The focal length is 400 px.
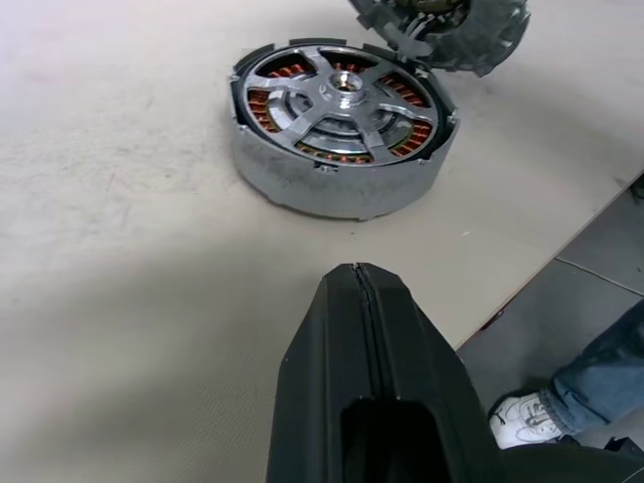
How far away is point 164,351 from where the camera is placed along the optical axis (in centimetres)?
11.9

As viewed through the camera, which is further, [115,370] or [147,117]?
[147,117]

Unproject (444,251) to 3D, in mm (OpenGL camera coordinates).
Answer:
(48, -3, -156)

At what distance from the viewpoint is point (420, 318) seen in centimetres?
7.2

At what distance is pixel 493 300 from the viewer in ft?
0.473

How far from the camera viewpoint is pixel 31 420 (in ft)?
0.343

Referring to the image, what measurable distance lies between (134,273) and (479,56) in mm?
163

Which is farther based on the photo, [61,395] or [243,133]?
[243,133]

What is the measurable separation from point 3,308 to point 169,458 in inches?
2.92

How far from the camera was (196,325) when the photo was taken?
12.5 cm

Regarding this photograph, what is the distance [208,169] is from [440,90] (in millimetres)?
107

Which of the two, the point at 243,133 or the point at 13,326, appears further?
the point at 243,133

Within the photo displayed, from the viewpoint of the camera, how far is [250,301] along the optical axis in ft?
0.436

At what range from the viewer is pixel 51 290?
129 mm

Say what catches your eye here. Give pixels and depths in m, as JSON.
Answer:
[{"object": "motor housing", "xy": [340, 142], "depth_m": 0.152}, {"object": "spoked rotor", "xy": [346, 88], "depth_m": 0.165}]

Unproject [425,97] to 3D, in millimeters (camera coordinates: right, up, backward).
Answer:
(45, 63, -171)

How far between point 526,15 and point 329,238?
118 mm

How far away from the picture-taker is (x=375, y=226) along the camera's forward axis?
0.161 metres
